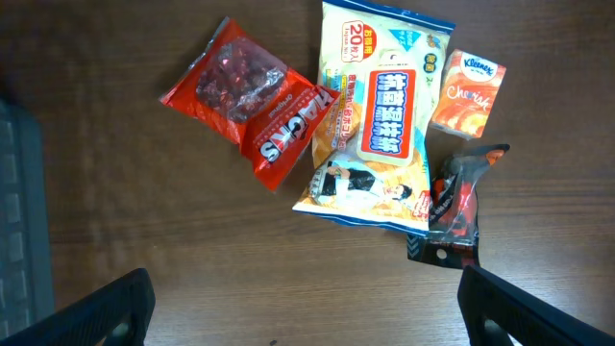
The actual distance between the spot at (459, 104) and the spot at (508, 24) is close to 0.116 m.
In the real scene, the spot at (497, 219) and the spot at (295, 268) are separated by 0.221 m, point to point.
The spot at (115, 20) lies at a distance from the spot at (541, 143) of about 0.477 m.
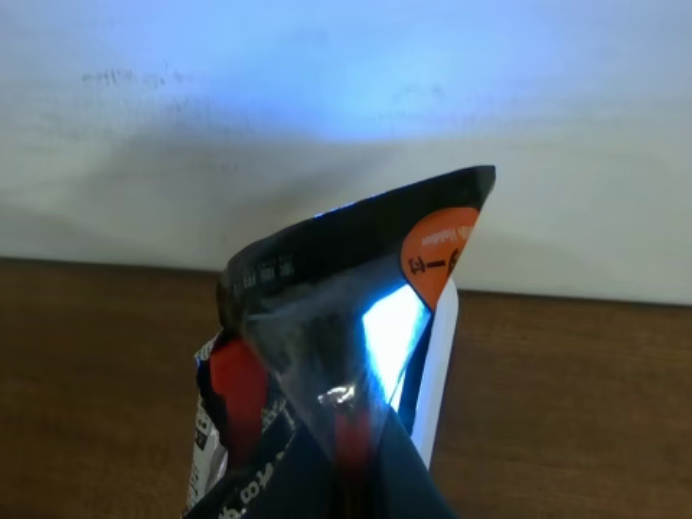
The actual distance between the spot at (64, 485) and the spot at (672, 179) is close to 0.322 m.
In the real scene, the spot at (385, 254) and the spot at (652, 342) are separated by 0.210 m, point to point.
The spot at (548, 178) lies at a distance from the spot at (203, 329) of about 0.209 m.
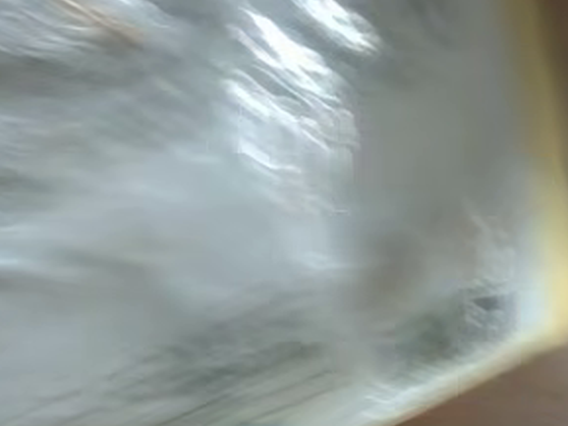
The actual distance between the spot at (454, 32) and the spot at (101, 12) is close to 0.071 m.
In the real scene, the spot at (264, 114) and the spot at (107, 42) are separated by 0.034 m, point to point.
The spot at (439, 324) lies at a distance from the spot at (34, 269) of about 0.095 m.
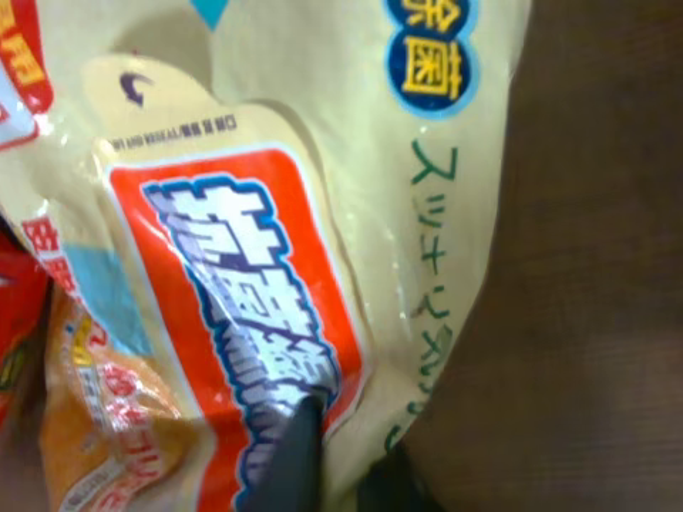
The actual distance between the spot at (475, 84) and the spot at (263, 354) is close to 0.061 m.
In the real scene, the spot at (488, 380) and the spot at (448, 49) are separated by 0.075 m, point to point.
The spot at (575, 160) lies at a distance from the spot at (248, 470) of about 0.093 m.
